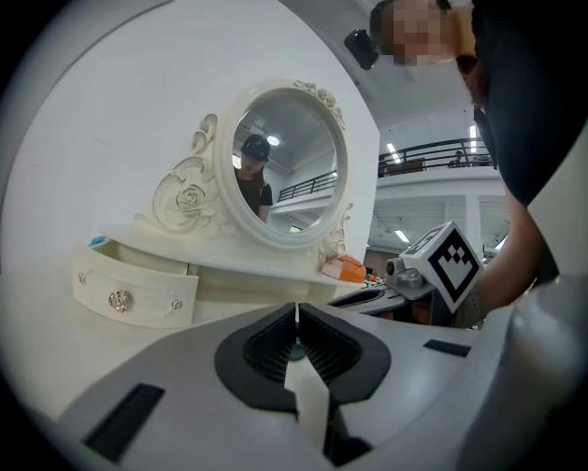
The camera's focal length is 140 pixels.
Question: How much more distant from the viewpoint is the spot at 383,183 than the spot at 322,356, in cm?
Answer: About 259.5 cm.

Question: Estimate the true distance between the spot at 253,213 and the spot at 222,144. Answer in cm.
Answer: About 19.6 cm.

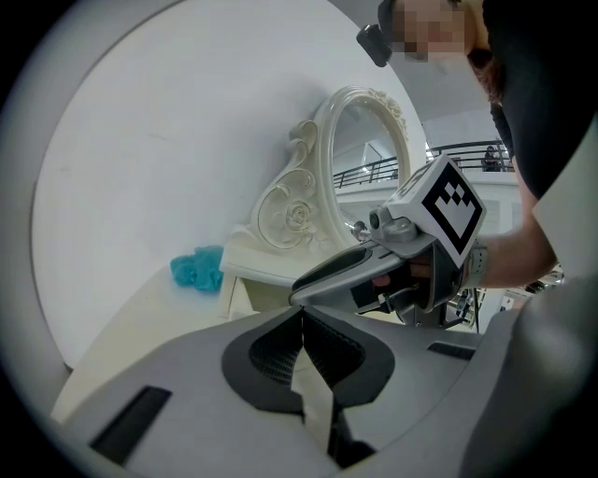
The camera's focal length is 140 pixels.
Question: How much more distant from the viewpoint is the spot at 269,175 than the spot at 423,307, in cm?
Answer: About 21.4 cm.

Question: Estimate the true distance between the spot at 259,218 and the spot at 226,164. Answer in cm.
Answer: About 14.3 cm.

